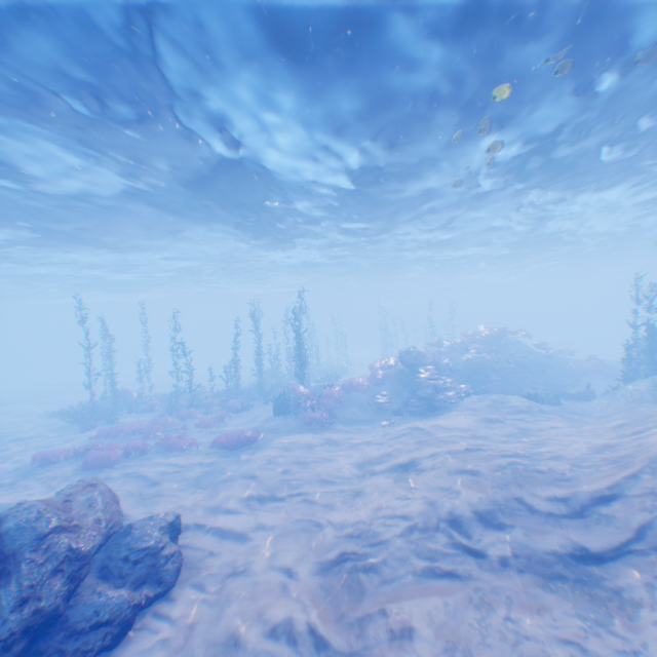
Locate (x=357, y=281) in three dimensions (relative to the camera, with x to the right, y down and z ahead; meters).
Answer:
(4.95, -7.91, 55.62)

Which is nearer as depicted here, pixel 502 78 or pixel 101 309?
pixel 502 78

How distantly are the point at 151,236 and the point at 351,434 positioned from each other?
769 inches

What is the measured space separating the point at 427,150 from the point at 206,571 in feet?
53.2

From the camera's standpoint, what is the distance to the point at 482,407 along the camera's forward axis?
1595 cm

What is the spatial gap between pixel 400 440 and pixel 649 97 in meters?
15.0

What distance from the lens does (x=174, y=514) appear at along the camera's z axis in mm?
8508

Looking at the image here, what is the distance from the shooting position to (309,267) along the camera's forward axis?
3944 cm

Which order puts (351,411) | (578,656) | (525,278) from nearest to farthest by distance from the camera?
1. (578,656)
2. (351,411)
3. (525,278)

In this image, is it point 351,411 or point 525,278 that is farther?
point 525,278

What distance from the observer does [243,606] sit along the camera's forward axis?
21.4 feet

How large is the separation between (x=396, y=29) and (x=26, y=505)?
13.6 meters

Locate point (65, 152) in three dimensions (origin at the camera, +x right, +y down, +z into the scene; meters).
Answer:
(-9.94, -6.65, 12.41)

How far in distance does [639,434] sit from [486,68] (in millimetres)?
11393

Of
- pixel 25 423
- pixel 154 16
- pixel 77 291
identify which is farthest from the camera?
pixel 77 291

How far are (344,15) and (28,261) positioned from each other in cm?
3339

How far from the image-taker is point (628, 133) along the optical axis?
13.6m

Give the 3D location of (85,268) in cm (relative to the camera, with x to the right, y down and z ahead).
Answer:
(-2400, -594, 3247)

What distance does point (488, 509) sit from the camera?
7770 millimetres

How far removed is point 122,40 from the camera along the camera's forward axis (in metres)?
7.90

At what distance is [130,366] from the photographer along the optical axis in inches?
2502

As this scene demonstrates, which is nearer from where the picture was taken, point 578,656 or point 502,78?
point 578,656

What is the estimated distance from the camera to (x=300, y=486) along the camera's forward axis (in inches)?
443
